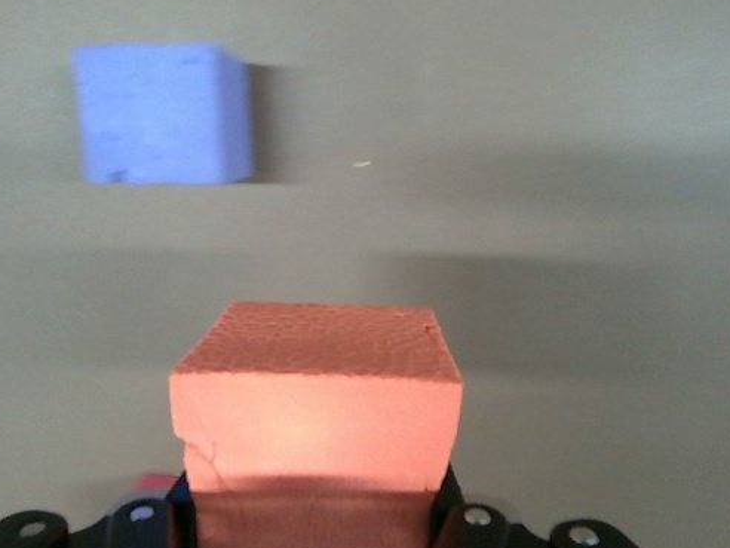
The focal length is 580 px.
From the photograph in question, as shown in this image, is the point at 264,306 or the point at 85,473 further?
the point at 85,473

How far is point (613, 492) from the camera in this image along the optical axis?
34.7 cm

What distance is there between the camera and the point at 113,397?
340mm

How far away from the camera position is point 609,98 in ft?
0.957

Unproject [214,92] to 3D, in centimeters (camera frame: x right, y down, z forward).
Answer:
(-6.3, -7.5, 23.7)

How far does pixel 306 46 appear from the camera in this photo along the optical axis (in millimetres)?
289

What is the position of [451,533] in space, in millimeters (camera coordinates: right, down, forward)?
(16, 49, 109)

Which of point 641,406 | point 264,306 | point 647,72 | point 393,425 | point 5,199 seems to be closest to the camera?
point 393,425

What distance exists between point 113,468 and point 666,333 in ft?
1.104

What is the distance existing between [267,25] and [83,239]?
153mm

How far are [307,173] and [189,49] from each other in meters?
0.092

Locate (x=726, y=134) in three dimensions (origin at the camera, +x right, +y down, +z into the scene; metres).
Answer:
(0.186, -0.072, 0.295)

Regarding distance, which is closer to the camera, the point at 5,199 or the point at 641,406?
the point at 5,199

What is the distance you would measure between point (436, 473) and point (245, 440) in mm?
42

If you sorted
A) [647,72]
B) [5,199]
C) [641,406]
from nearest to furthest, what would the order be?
[647,72]
[5,199]
[641,406]

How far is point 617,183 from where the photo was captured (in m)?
0.302

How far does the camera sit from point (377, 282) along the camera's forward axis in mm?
318

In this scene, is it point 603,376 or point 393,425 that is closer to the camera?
point 393,425

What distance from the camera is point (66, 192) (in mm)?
310

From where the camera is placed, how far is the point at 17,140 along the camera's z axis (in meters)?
0.304

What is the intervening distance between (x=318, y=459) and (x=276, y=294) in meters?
0.205

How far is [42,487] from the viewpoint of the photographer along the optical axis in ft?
1.168

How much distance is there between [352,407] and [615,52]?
251 millimetres
